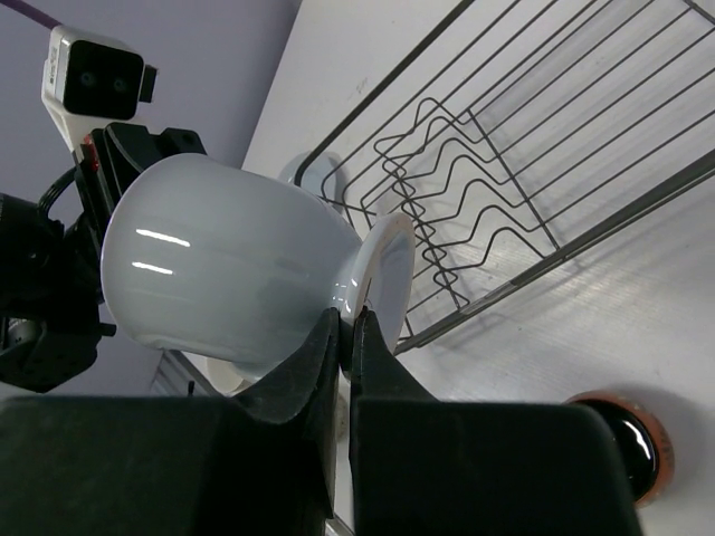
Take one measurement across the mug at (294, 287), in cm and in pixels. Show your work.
Actual size ≈ 12.1 cm
Edge pixels: (106, 231), (404, 320)
Size in pixels = sqrt((404 - 106)^2 + (320 - 231)^2) = 311 px
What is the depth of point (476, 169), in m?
0.48
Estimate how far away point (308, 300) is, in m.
0.15
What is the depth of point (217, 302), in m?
0.15
